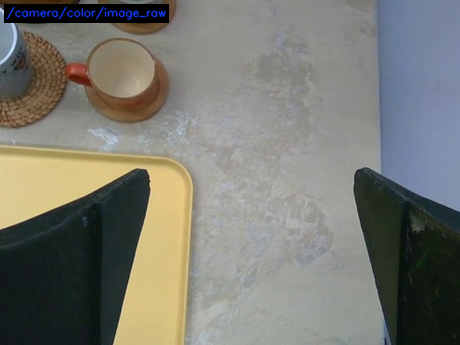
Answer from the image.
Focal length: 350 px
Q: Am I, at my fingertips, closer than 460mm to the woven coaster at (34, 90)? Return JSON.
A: {"value": true}
